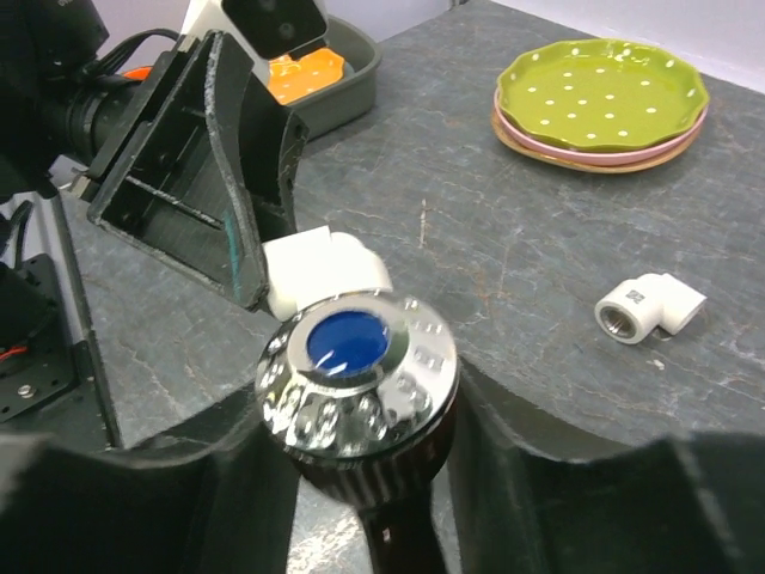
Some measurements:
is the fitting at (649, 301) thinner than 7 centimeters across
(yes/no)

yes

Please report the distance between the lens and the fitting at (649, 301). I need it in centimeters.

31.5 centimeters

